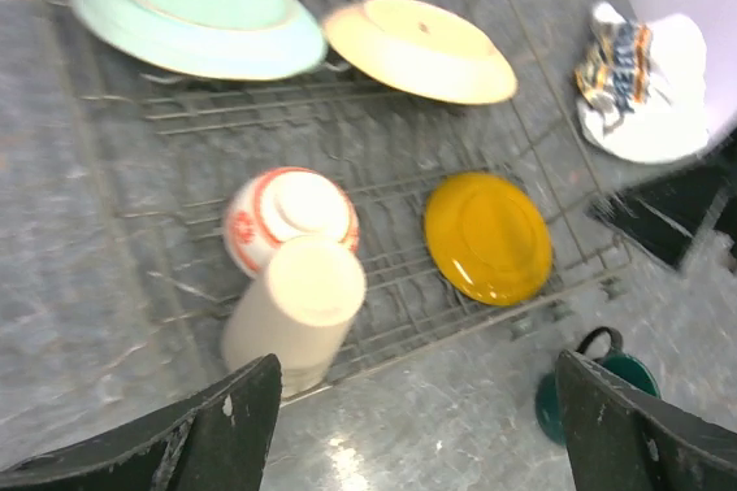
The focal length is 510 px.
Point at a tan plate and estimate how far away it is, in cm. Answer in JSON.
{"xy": [411, 46], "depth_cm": 45.2}
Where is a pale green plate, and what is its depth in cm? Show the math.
Location: (217, 33)
Edges: (95, 34), (321, 34)
Size in the image = 321 - 95 = 226 px
True size ≈ 18.1 cm
Distance = focal length · true size / size in the image = 510 · 18.1 / 226 = 40.8 cm
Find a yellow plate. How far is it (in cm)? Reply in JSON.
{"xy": [486, 234], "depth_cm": 51.4}
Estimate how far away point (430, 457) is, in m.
0.46
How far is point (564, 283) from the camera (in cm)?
58.1
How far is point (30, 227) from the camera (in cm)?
37.6
